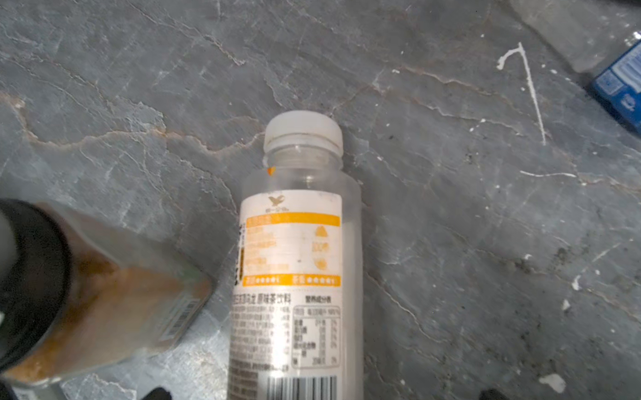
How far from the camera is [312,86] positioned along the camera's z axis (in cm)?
20.8

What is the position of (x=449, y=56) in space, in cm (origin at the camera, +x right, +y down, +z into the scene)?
(8.6, -8.8, 21.2)

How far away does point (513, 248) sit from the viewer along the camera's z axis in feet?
0.57

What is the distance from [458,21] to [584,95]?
9.2 centimetres

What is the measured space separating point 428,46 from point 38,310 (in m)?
0.23

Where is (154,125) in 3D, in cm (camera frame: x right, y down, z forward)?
(-10.5, -4.3, 20.2)

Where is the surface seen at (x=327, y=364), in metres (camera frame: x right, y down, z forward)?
(0.003, 0.056, 0.107)

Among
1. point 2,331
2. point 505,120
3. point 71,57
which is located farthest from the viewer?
point 71,57

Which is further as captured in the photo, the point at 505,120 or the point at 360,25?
the point at 360,25

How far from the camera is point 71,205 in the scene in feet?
0.62

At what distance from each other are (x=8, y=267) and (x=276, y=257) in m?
0.07

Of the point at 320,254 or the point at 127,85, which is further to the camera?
the point at 127,85

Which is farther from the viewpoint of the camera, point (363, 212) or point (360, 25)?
point (360, 25)

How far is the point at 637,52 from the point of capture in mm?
159

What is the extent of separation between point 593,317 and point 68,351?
23.5 centimetres

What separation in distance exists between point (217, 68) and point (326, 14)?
8.3 centimetres

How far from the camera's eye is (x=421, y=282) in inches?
6.64

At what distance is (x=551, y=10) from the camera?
8.71 inches

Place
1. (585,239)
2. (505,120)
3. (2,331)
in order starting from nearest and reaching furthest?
(2,331) → (585,239) → (505,120)

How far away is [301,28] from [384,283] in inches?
6.65

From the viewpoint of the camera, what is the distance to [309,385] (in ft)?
0.34

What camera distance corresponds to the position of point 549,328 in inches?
6.29

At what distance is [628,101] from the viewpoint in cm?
17.2
